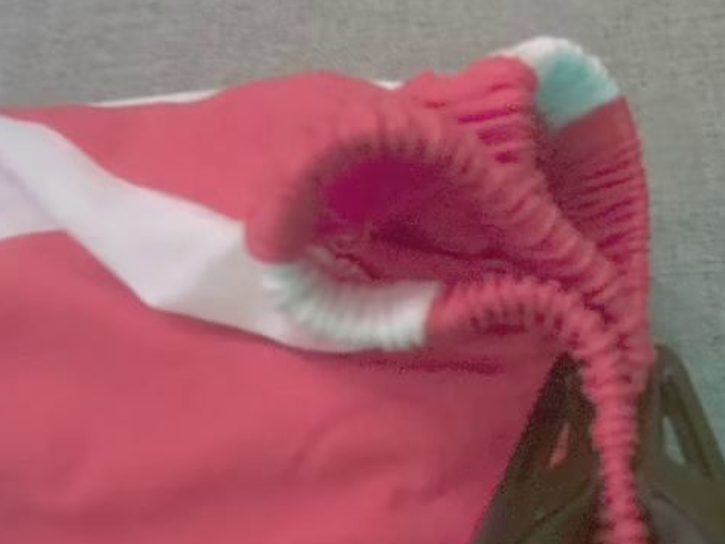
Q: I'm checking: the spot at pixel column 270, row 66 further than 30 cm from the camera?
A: no
